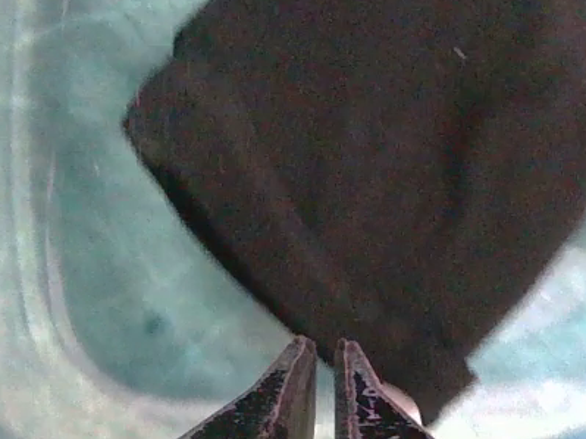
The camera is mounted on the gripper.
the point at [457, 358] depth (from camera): 20.6 centimetres
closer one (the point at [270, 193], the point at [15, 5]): The point at [15, 5]
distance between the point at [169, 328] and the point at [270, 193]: 5.1 centimetres
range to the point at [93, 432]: 19.2 centimetres
